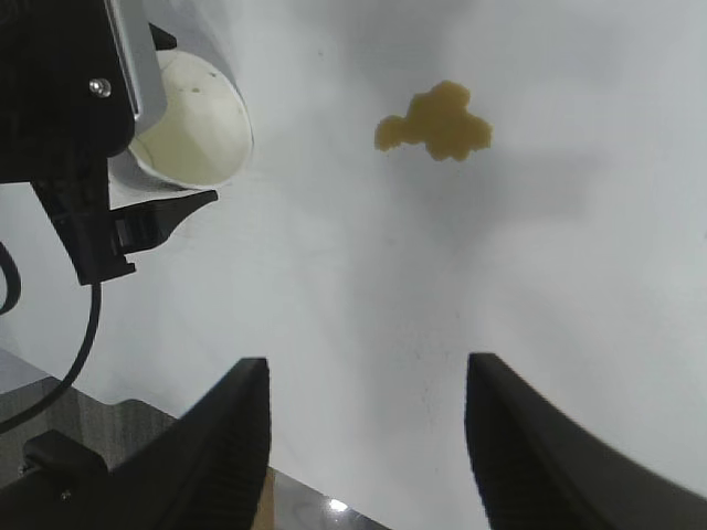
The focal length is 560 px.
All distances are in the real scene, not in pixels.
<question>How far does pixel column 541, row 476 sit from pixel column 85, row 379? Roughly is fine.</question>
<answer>19 inches.</answer>
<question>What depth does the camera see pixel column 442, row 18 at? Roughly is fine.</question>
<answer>11 inches.</answer>
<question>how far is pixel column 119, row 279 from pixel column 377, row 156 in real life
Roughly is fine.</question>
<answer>10 inches.</answer>
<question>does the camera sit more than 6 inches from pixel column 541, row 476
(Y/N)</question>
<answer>N.</answer>
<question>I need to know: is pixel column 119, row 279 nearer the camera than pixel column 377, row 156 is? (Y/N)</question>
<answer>N.</answer>
